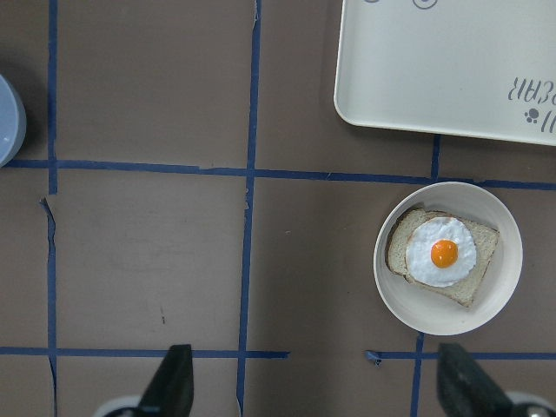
I need to move sideways to line up with the plate at (x=434, y=317), and the move is 19.3 centimeters to the right.
Measured along the approach axis, the fingertips are short of the plate at (x=434, y=317) by 36.4 centimeters.
